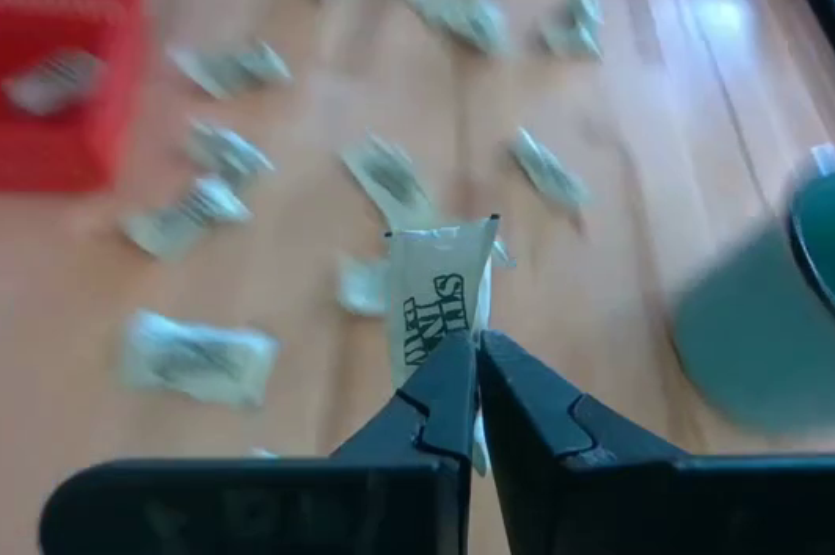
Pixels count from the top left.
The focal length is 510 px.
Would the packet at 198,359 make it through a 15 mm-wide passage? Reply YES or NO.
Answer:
NO.
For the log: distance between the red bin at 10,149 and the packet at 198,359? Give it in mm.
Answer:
Around 113 mm.
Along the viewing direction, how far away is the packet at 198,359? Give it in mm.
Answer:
The camera is 216 mm from the packet at 198,359.
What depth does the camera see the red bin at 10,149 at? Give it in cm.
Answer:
It's about 20.5 cm away.
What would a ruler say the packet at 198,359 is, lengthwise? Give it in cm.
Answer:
It's 6.1 cm long.
